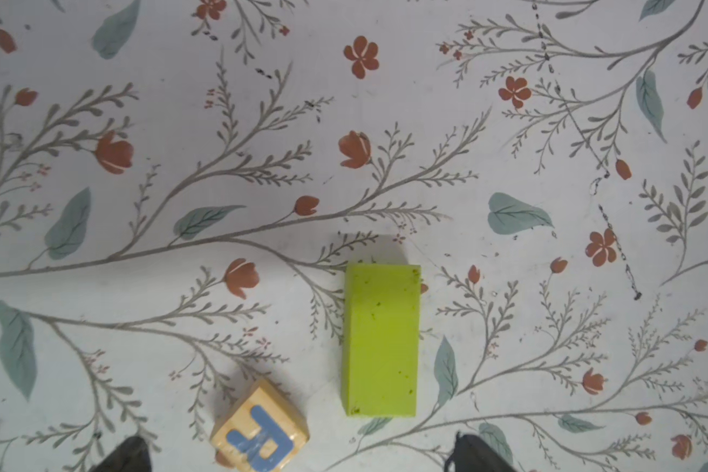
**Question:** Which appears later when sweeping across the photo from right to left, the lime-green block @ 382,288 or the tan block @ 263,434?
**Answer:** the tan block

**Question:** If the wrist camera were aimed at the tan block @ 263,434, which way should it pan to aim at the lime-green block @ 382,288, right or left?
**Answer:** right

